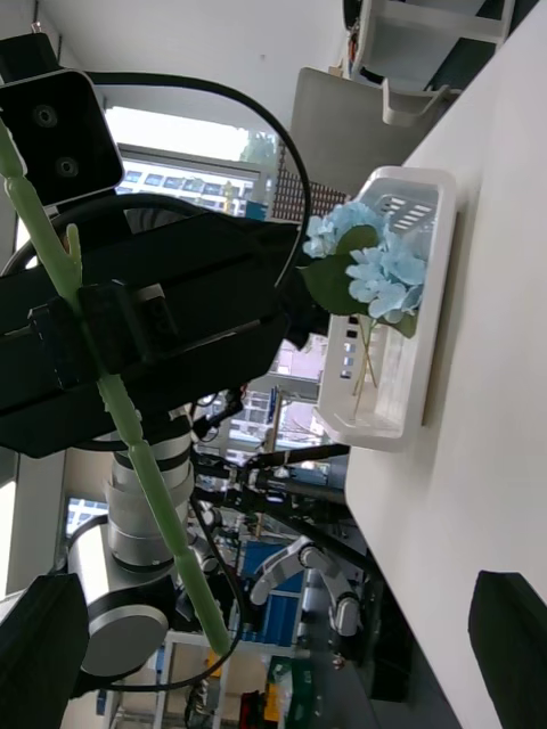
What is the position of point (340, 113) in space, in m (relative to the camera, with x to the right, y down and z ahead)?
(0.267, -0.934, 1.642)

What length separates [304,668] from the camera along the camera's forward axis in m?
4.01

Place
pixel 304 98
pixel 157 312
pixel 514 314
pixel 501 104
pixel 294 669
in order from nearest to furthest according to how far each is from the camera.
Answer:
1. pixel 157 312
2. pixel 514 314
3. pixel 501 104
4. pixel 304 98
5. pixel 294 669

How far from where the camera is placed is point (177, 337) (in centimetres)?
15.0

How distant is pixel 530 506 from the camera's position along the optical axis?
1.181 ft

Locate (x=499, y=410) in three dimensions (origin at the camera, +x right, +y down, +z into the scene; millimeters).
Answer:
(223, 43, 428)

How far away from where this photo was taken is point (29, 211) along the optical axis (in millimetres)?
94

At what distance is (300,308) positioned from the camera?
139.2 cm

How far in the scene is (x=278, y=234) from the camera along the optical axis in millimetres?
1225

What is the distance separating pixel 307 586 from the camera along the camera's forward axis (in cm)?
409.4

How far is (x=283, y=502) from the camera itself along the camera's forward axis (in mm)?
1230

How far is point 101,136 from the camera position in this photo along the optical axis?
0.567 ft

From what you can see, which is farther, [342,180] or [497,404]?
[342,180]

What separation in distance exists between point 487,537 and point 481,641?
37.4 centimetres

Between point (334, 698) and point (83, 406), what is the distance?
12.802ft

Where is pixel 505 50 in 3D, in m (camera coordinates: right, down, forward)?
(0.286, -0.381, 0.534)

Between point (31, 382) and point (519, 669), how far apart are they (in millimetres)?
152

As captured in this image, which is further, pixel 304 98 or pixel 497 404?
pixel 304 98

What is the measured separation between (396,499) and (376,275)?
0.34 meters

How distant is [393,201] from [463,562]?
18.92 inches

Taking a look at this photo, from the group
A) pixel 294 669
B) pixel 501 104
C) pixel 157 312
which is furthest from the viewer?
pixel 294 669

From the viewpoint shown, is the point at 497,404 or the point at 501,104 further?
the point at 501,104

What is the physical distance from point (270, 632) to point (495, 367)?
4413 mm
